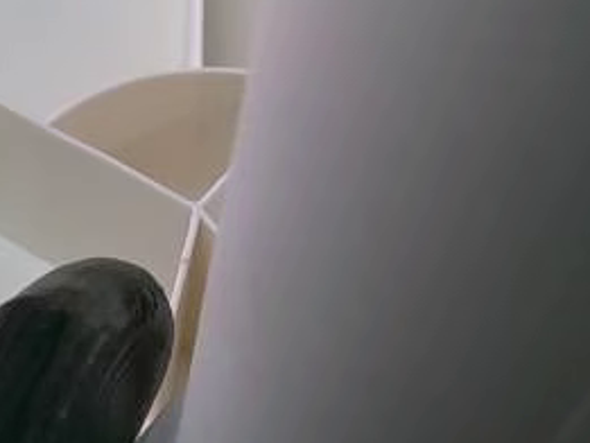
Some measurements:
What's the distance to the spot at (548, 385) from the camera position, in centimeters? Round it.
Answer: Maybe 6 centimeters.
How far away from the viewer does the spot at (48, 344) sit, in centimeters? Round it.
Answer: Approximately 7 centimeters.
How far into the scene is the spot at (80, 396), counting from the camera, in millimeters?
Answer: That's 67 millimeters.
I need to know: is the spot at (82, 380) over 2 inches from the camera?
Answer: Yes.
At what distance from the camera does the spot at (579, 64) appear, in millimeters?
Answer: Maybe 46 millimeters.
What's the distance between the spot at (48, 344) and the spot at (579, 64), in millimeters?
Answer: Somewhere around 44 millimeters.
